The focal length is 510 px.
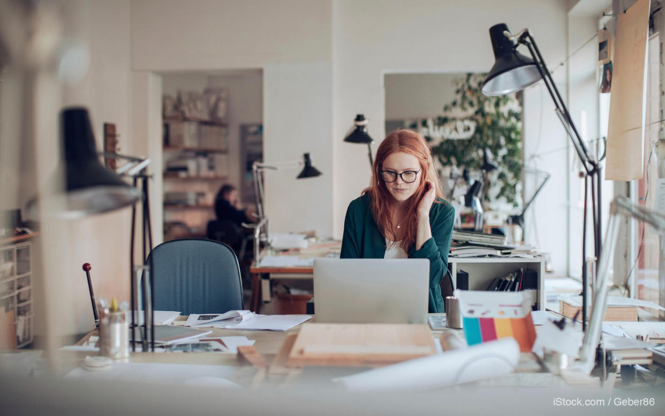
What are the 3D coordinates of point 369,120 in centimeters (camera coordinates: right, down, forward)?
(35, -82, 471)

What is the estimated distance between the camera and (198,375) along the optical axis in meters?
1.28

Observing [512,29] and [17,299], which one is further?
[512,29]

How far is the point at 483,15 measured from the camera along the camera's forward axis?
466cm

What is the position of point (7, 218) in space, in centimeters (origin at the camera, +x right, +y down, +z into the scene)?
(-164, 5, 254)

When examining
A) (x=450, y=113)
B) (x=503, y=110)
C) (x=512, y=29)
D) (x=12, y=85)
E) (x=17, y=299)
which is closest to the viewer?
(x=12, y=85)

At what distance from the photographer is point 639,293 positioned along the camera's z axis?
3.34m

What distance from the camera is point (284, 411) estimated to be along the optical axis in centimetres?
116

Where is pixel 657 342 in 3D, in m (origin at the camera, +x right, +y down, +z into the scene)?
(1.51, 0.62, 2.34)

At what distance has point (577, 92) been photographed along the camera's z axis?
15.0 ft

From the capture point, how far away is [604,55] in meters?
3.05

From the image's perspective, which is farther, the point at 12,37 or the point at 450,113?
the point at 450,113

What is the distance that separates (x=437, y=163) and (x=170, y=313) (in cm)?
524

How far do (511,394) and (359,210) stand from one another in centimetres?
113

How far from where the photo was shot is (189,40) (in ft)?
15.3

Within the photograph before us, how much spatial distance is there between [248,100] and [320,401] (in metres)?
6.66

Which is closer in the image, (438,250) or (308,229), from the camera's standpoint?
(438,250)

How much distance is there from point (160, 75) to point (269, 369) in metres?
4.29

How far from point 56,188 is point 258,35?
388cm

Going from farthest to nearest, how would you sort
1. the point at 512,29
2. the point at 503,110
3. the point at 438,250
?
1. the point at 503,110
2. the point at 512,29
3. the point at 438,250

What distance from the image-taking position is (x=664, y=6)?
2826mm

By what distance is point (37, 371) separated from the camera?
4.40ft

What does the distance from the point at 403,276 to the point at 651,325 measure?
169 cm
